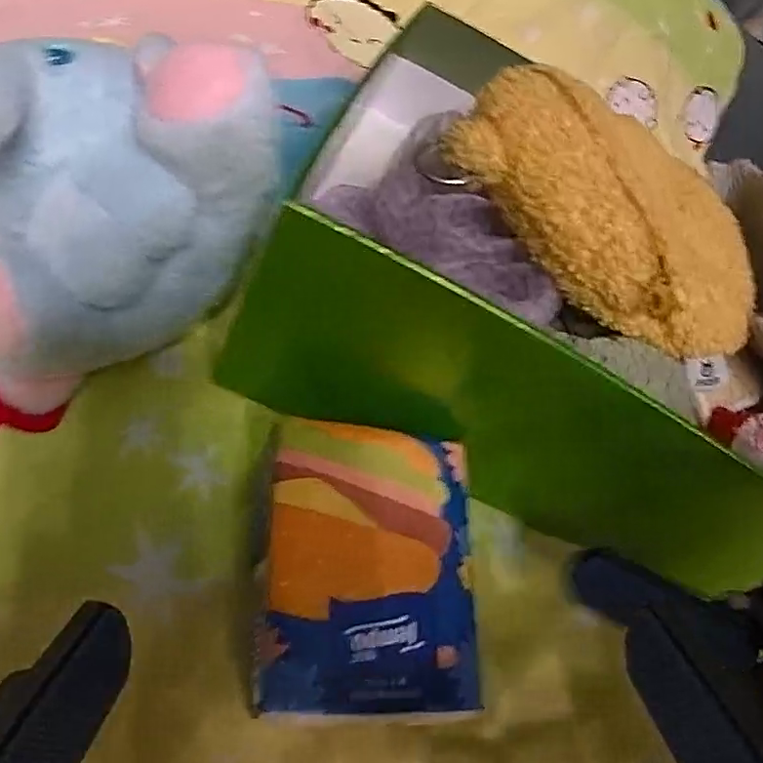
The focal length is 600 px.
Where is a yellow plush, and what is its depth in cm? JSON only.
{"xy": [610, 210], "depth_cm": 14.4}
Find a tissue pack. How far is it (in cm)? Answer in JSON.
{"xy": [366, 571], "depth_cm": 12.8}
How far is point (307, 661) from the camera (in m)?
0.116
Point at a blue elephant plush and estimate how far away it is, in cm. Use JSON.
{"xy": [93, 210], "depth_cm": 10.9}
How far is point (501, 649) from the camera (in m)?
0.164
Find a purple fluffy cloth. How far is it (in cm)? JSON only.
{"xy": [454, 229], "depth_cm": 15.6}
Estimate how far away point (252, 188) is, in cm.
11.8
